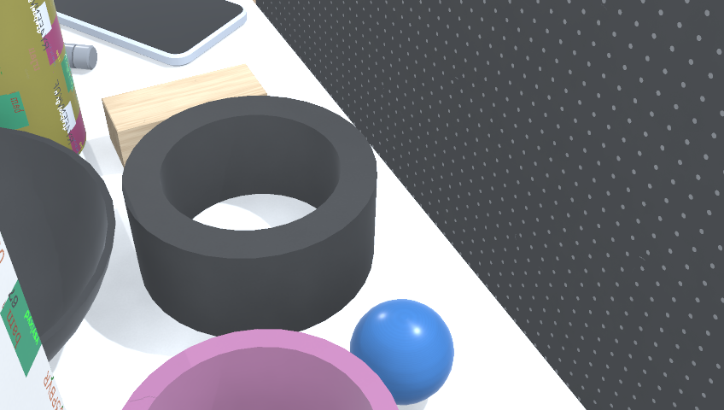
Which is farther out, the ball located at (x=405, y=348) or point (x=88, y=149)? point (x=88, y=149)
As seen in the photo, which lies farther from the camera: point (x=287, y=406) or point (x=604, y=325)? point (x=604, y=325)
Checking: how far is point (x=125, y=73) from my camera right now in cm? 49.2
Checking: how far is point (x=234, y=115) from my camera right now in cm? 38.3
